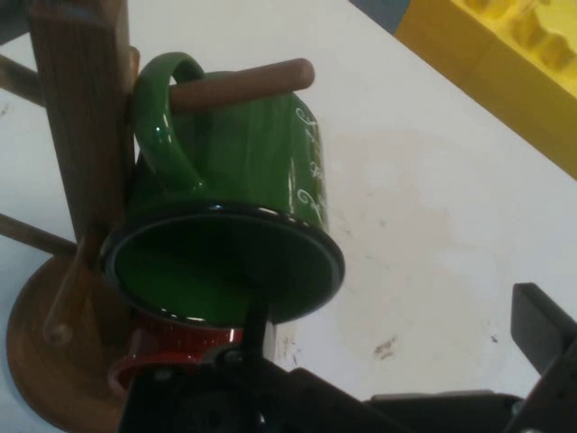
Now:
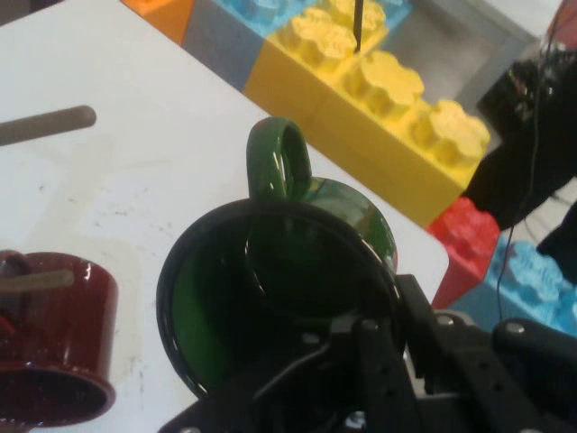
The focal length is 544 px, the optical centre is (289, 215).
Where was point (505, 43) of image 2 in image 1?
out of view
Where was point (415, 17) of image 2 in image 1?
out of view
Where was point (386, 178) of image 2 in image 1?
[554, 142]
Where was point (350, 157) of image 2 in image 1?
[511, 116]
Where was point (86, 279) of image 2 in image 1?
hidden
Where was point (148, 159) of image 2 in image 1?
hidden
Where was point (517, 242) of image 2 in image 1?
out of view
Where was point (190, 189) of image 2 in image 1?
[345, 153]
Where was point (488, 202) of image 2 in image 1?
out of view
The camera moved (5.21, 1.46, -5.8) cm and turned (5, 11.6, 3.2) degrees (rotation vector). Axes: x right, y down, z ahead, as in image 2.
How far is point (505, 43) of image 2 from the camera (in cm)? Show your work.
In image 1: out of view, so can't triangulate
Estimated depth ≈ 125.4 cm
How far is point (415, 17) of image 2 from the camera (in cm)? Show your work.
In image 1: out of view, so can't triangulate
Estimated depth ≈ 235.8 cm
